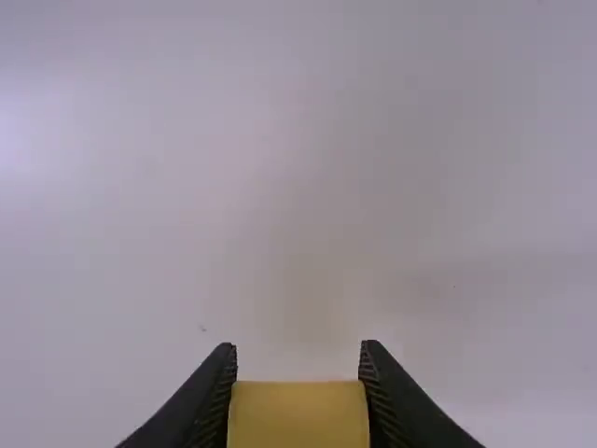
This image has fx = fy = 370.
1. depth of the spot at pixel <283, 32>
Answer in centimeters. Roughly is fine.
Estimated at 11 cm.
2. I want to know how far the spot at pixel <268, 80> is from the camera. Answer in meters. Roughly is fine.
Roughly 0.12 m from the viewpoint.
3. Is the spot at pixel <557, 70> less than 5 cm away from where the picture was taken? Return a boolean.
False
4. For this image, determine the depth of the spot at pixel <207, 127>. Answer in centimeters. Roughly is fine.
I'd estimate 12 cm.
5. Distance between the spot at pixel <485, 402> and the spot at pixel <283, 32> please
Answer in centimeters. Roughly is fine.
That's roughly 15 cm.
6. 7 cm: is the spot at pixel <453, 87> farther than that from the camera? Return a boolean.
True
